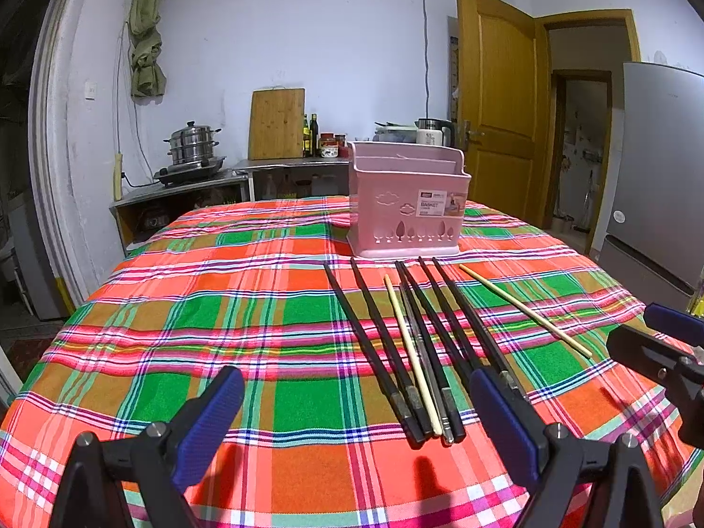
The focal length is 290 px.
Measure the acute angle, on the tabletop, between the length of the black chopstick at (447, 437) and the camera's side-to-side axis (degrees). 90
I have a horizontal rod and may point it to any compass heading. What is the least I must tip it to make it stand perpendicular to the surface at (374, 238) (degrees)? 2
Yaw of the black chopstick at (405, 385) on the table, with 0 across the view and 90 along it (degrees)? 78
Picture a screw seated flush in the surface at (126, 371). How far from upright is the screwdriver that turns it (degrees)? 0
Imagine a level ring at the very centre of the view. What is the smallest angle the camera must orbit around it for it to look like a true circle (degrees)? 63
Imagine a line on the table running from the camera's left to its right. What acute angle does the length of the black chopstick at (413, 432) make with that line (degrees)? 60
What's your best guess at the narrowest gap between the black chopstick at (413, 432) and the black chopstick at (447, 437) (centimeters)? 1.0
